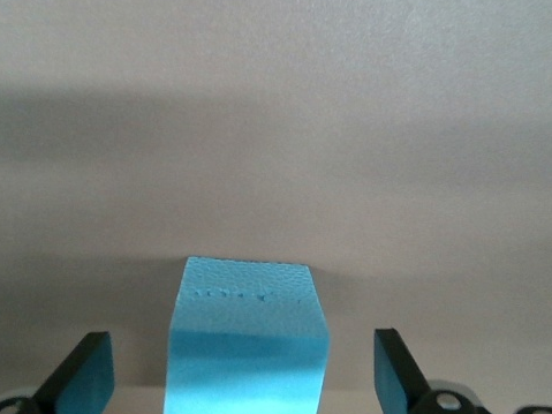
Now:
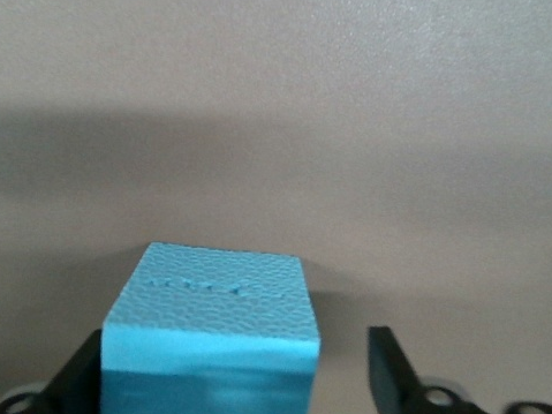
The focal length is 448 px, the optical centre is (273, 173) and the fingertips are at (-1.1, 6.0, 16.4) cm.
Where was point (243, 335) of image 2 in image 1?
[272, 333]
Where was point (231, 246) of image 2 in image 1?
[251, 255]
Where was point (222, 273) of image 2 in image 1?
[249, 283]
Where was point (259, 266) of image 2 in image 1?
[278, 276]
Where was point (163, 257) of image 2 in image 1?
[200, 270]
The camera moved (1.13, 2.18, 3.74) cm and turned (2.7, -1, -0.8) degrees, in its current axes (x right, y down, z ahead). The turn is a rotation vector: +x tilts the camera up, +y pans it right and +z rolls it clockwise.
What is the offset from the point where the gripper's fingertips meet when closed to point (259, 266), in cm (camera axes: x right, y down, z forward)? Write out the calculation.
In image 1: (278, 276)
Lens distortion: small
With the camera's turn undone = (278, 276) rotated by (-2.7, 1, 0.8) degrees = (284, 299)
Disparity in y = 299 − 266 = 33 px
Pixels from centre = 299 − 173 = 126 px
Depth = (focal length × move down − pixels from centre × move ahead) / disparity = (448 × 2.18 − 126 × 3.74) / 33 = (976.64 − 471.24) / 33 = 505.4 / 33 = 15.3 cm
Right of the camera = (x − centre x) × depth / focal length = (259 − 273) × 15.3 / 448 = -0.5 cm
Down from the camera = (y − centre y) × depth / focal length = (266 − 173) × 15.3 / 448 = 3.2 cm
Offset = (right, down, depth) − fingertips = (-0.5, 3.2, 15.3) − (-1.1, 6.0, 16.4) = (0.6, -2.8, -1.1) cm
Would the fingertips close on that exact spot? no
